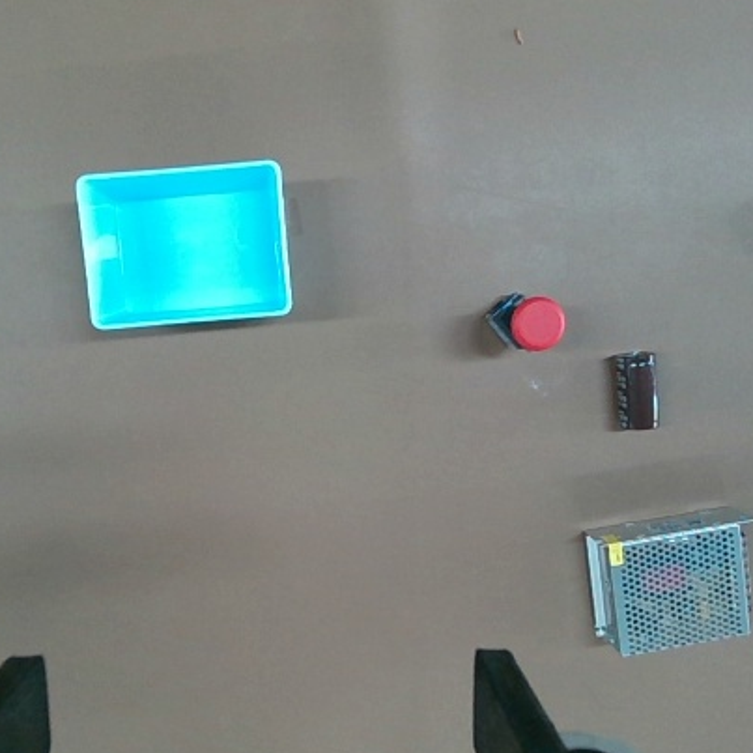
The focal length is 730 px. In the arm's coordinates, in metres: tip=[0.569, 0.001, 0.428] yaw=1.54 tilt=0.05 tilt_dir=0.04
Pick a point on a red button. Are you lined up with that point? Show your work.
Red button: at (539, 318)
Going straight down, the gripper lands at: (296, 401)
Gap right in the picture ≈ 0.175 m
Gap up in the picture ≈ 0.065 m
Picture right, in the arm's axes = (cos(yaw), sin(yaw)) = (cos(1.54), sin(1.54)) = (0.031, 1.000)
Picture up, in the arm's axes = (-sin(yaw), cos(yaw)) = (-1.000, 0.031)
Move = gap right * picture right + gap up * picture up = 0.175 * (0.031, 1.000) + 0.065 * (-1.000, 0.031) = (-0.060, 0.177) m
New position = tip + move = (0.569, 0.001) + (-0.060, 0.177) = (0.509, 0.178) m
Length of the move = sqrt((-0.060)^2 + 0.177^2) = 0.187 m
Lined up (within 0.02 m)? 0.187 >= 0.02, so no
